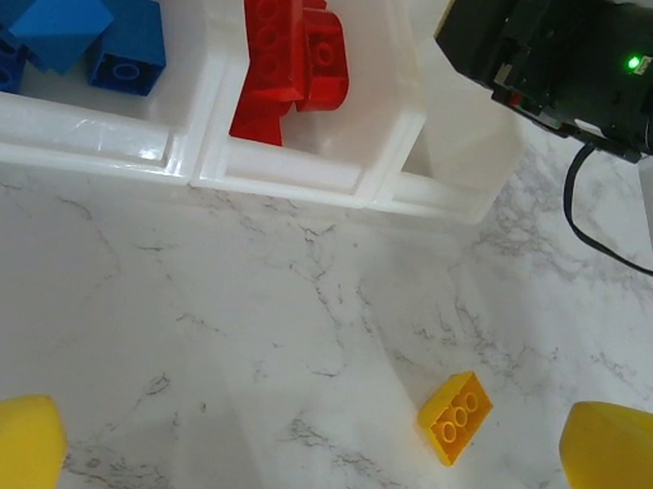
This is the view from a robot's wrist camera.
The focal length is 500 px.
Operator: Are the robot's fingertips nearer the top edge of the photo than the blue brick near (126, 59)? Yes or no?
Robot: No.
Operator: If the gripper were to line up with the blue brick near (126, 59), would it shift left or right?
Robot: Left for the blue brick near (126, 59).
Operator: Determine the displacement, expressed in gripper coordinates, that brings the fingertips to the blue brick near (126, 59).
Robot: Shift 9.4 centimetres left, 4.3 centimetres up and 19.5 centimetres forward.
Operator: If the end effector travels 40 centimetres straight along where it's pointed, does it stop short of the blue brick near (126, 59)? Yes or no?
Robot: No
